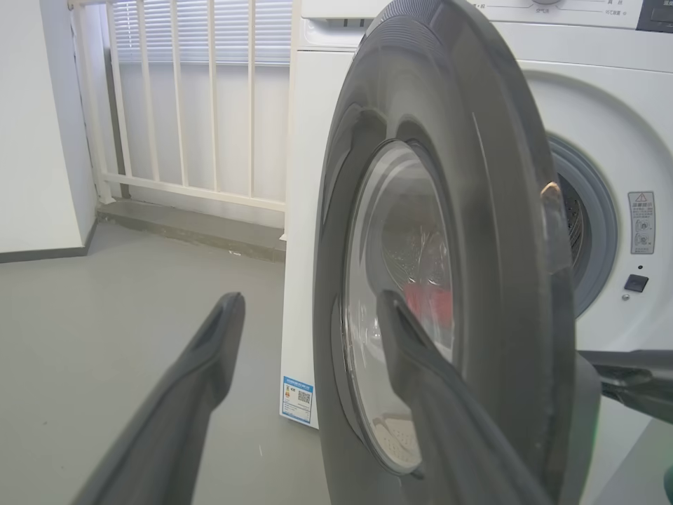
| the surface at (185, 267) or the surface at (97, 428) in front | the surface at (97, 428) |
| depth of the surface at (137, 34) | 5 feet |
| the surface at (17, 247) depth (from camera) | 4 feet |
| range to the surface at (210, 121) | 5 feet |
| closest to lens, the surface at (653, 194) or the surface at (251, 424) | the surface at (653, 194) |
